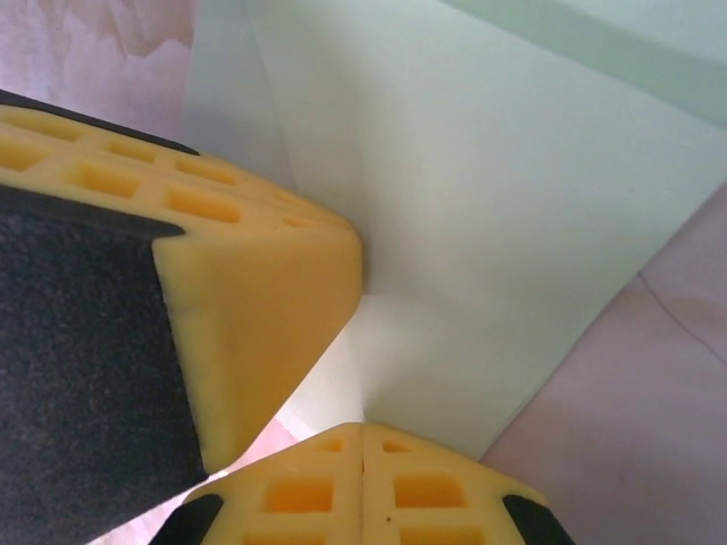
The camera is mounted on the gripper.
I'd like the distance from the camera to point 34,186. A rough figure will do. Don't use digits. five centimetres
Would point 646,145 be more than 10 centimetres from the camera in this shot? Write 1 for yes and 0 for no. 0
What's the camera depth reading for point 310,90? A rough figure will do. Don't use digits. eight centimetres
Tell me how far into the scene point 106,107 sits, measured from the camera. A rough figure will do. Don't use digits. twelve centimetres
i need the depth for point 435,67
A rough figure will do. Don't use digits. seven centimetres
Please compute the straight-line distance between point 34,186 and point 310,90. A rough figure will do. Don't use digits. five centimetres
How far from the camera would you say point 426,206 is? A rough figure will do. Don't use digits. seven centimetres
